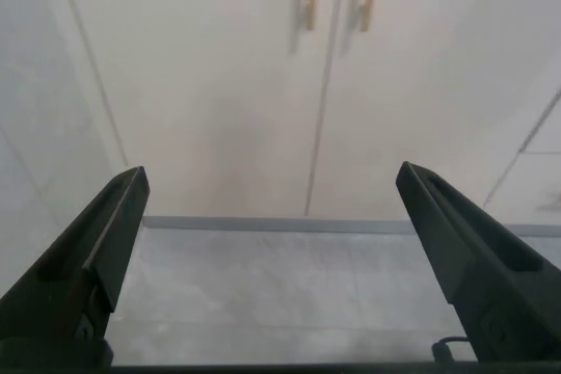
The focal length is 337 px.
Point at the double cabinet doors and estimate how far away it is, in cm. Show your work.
Pixel: (230, 94)
Edges: (111, 109), (542, 109)
Span in pixels = 542 - 111 = 431 px
Real span ≈ 82.0 cm
Depth = focal length · real span / span in pixels = 337 · 82.0 / 431 = 64.1 cm
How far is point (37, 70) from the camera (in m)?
0.505
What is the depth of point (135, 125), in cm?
67.5
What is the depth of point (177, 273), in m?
0.862
